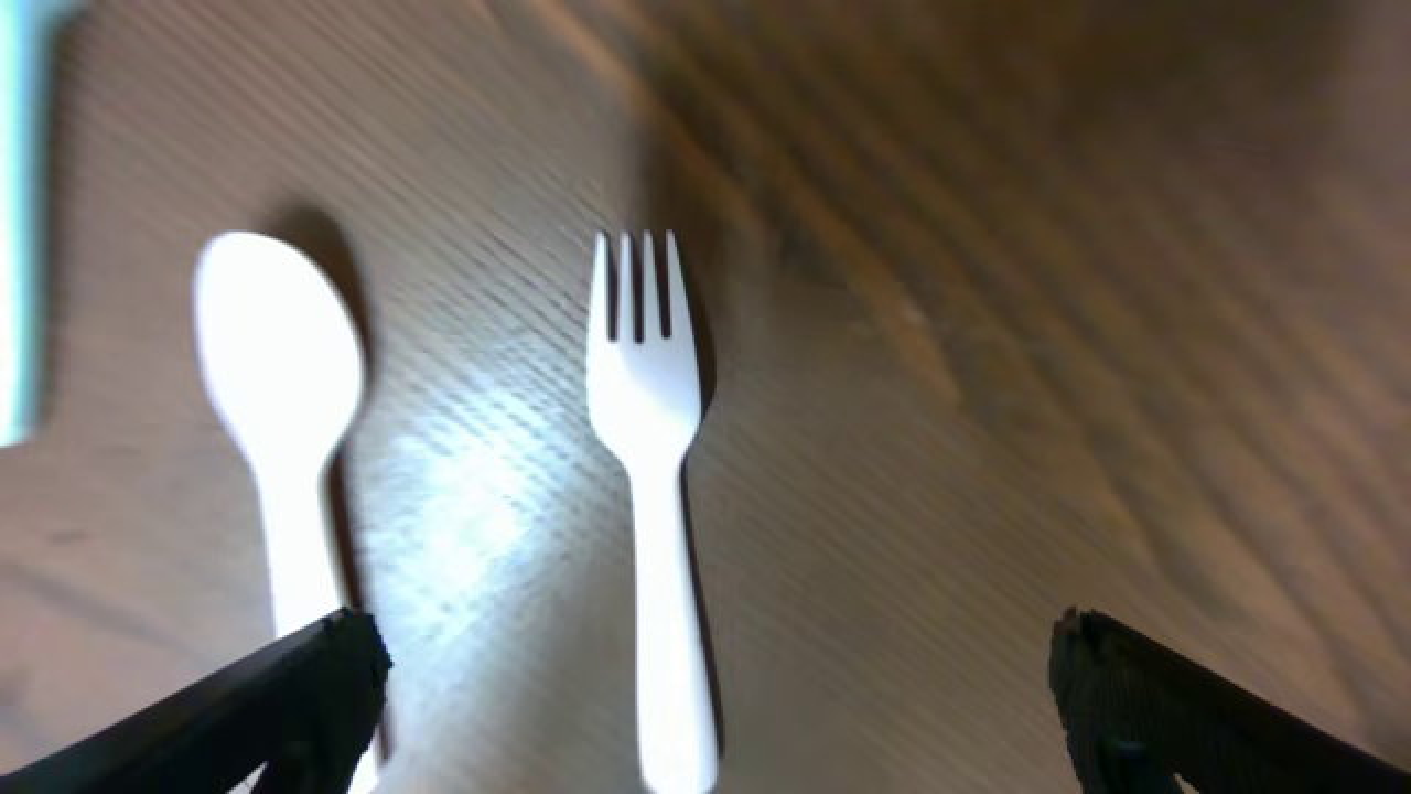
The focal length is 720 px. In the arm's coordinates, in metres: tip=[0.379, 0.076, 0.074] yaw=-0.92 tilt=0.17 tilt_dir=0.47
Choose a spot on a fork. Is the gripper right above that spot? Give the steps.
Fork: pixel (644, 376)
Where the gripper would land: (698, 439)
Gap right in the image ≈ -0.012 m
Gap up in the image ≈ 0.017 m
Image right, in the arm's axes = (cos(yaw), sin(yaw)) = (cos(-0.92), sin(-0.92)) = (0.606, -0.796)
Image up, in the arm's axes = (-sin(yaw), cos(yaw)) = (0.796, 0.606)
Move = gap right × image right + gap up × image up = -0.012 × (0.606, -0.796) + 0.017 × (0.796, 0.606) = (0.006, 0.020) m
New position = tip + move = (0.379, 0.076) + (0.006, 0.020) = (0.385, 0.096) m
Distance to move = √(0.006² + 0.020²) = 0.021 m
Lined up (within 0.02 m)? 0.021 ≥ 0.02, so no
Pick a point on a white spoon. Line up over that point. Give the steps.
White spoon: pixel (276, 334)
Where the gripper would land: (698, 439)
Gap right in the image ≈ -0.099 m
Gap up in the image ≈ 0.027 m
Image right, in the arm's axes = (cos(yaw), sin(yaw)) = (cos(-0.92), sin(-0.92)) = (0.606, -0.796)
Image up, in the arm's axes = (-sin(yaw), cos(yaw)) = (0.796, 0.606)
Move = gap right × image right + gap up × image up = -0.099 × (0.606, -0.796) + 0.027 × (0.796, 0.606) = (-0.039, 0.095) m
New position = tip + move = (0.379, 0.076) + (-0.039, 0.095) = (0.340, 0.171) m
Distance to move = √((-0.039)² + 0.095²) = 0.103 m
Lined up before the move (within 0.02 m)? 0.103 ≥ 0.02, so no
